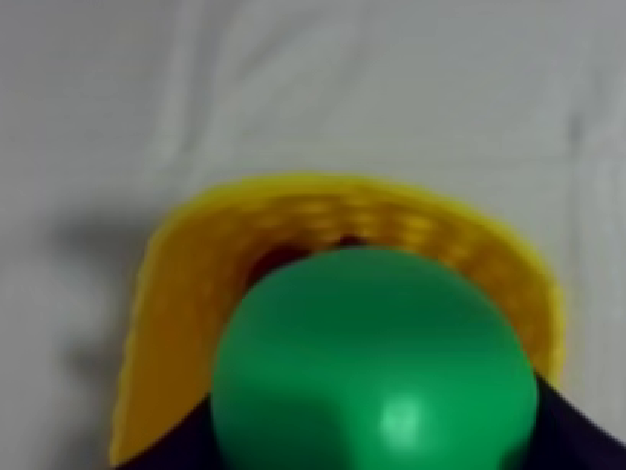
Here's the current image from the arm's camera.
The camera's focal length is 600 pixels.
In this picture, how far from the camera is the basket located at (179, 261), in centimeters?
Around 29.6 centimeters.
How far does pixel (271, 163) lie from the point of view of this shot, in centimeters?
Around 39.3 centimeters.
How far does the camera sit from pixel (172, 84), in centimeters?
Around 42.2 centimeters.
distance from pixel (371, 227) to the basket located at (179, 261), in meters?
Around 0.099 meters.
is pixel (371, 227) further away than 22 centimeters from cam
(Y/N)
Y.
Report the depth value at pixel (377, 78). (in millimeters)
Around 390 millimeters.
